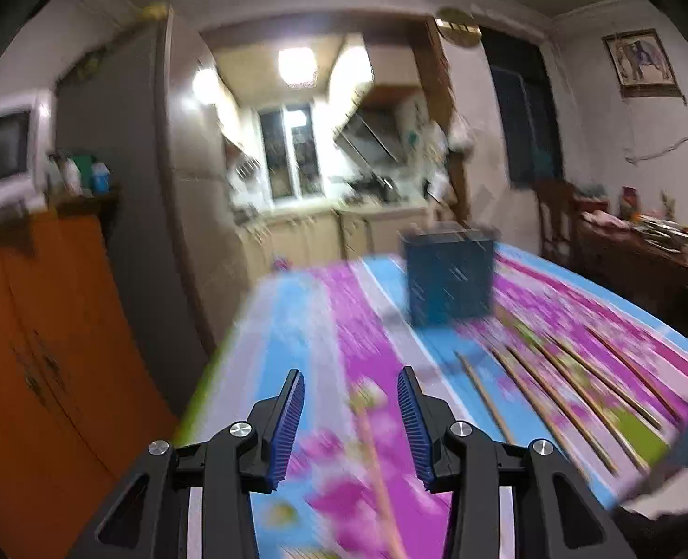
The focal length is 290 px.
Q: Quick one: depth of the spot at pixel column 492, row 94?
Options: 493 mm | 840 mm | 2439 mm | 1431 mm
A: 1431 mm
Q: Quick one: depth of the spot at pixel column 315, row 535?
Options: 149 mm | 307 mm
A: 149 mm
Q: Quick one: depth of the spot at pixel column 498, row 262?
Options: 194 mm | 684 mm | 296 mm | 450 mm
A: 684 mm
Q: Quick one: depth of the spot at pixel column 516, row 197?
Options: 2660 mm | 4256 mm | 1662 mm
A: 1662 mm
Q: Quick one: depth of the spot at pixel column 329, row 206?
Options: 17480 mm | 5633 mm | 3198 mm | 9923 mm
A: 3198 mm
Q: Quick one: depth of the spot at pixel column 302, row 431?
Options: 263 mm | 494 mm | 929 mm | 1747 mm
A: 263 mm
